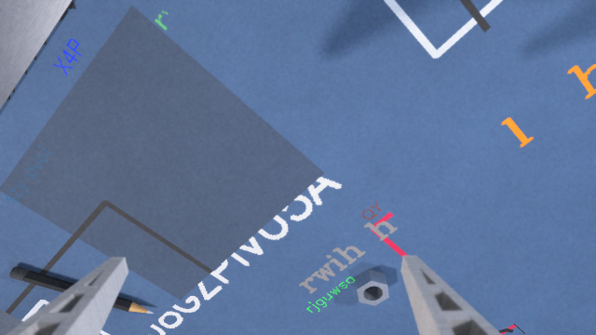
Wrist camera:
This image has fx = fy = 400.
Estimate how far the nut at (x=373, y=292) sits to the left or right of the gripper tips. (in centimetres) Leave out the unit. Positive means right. 6.0
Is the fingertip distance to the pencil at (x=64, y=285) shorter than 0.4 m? Yes
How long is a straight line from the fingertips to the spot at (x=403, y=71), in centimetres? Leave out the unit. 12.2
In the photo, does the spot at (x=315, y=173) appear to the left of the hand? No
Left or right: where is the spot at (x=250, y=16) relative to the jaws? left
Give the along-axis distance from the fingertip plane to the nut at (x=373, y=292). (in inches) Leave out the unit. 3.9
